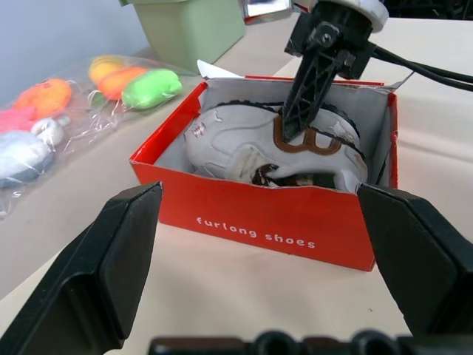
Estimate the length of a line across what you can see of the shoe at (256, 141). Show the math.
Real size ≈ 14.9 cm
Edge pixels: (184, 136), (359, 150)
Size in pixels = sqrt((359 - 184)^2 + (150 - 136)^2) = 176 px
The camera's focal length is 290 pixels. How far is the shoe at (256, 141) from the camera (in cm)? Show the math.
Distance from the camera = focal length * real size / size in pixels = 290 * 14.9 / 176 = 24.6 cm
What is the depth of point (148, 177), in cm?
22.7
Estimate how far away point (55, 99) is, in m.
0.46
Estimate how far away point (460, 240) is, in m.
0.06
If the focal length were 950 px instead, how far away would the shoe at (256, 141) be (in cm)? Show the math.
Distance from the camera = focal length * real size / size in pixels = 950 * 14.9 / 176 = 80.4 cm
